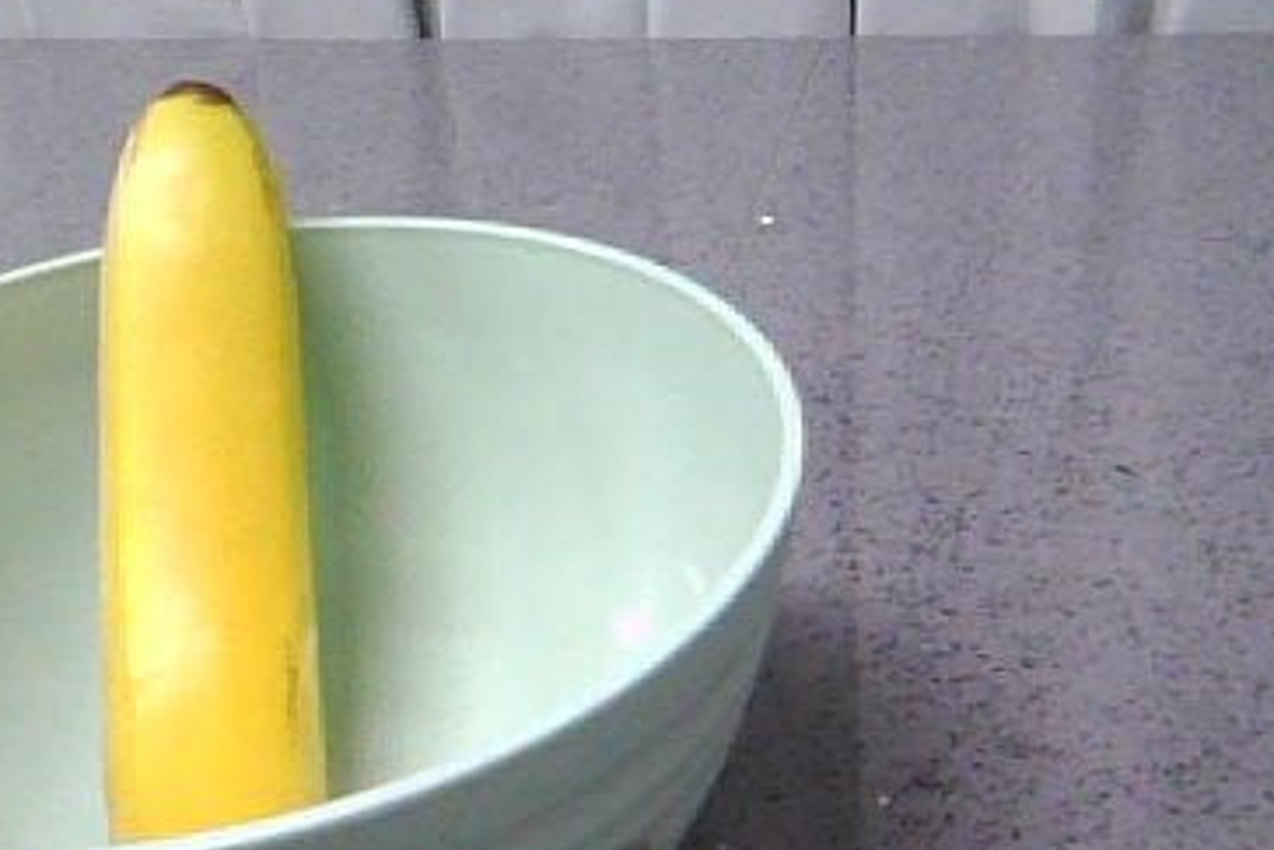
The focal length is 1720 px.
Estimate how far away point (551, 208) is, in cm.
62.0
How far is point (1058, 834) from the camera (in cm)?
33.4
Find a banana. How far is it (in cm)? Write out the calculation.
Location: (208, 515)
Opposite edges: (104, 461), (307, 457)
Apparent span = √((307 − 104)² + (461 − 457)²) = 203 px
True span ≈ 3.7 cm
Depth = focal length × true span / apparent span = 1720 × 3.7 / 203 = 31.3 cm
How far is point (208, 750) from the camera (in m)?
0.30
